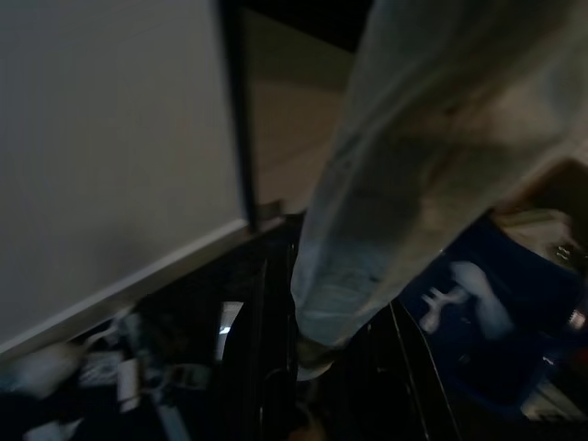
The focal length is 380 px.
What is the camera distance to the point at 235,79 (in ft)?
1.132

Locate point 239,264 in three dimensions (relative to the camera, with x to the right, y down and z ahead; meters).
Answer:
(-0.085, 0.066, 0.552)

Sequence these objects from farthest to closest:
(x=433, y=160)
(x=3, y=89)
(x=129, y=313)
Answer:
(x=129, y=313)
(x=3, y=89)
(x=433, y=160)

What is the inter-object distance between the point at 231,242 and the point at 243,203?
2.96 inches

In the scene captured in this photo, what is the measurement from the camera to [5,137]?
278 mm

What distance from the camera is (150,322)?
512 millimetres

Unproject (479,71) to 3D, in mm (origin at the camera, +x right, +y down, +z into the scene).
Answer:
(20, -16, 40)

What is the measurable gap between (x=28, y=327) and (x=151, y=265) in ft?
0.525

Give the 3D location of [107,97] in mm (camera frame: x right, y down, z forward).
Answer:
(-152, -97, 298)

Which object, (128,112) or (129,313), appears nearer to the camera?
(128,112)

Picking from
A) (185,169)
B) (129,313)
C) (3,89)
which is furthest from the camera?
(129,313)

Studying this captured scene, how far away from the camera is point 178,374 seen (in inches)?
18.84

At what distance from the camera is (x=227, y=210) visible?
1.676 ft

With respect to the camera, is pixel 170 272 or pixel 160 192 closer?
pixel 160 192

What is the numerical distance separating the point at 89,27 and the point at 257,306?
26.5cm

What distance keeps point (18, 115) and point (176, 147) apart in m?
0.134

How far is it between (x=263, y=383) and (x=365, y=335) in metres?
0.022

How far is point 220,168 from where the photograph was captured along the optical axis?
438 mm

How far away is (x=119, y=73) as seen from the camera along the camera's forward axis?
28.8 centimetres

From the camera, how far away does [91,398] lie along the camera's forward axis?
1.537 ft

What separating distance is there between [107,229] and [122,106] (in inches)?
6.29

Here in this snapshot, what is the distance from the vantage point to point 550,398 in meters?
0.465
